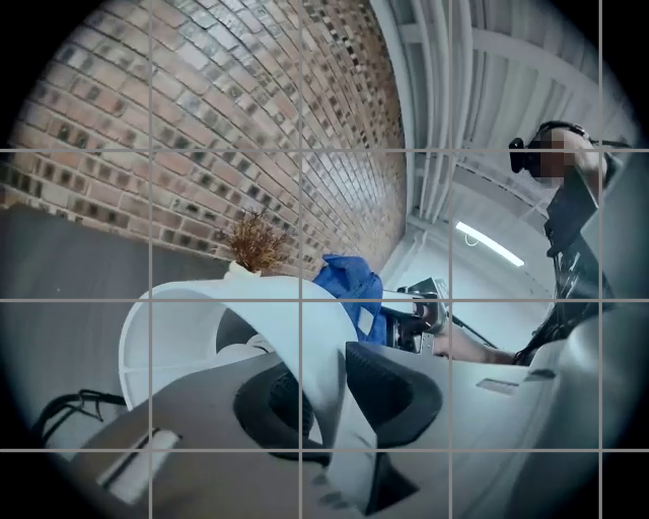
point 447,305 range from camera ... 0.22 m
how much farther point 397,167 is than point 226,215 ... 0.87 m
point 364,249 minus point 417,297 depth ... 1.72 m
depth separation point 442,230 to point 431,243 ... 0.46 m
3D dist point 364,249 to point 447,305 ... 1.74 m
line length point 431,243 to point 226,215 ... 3.60 m
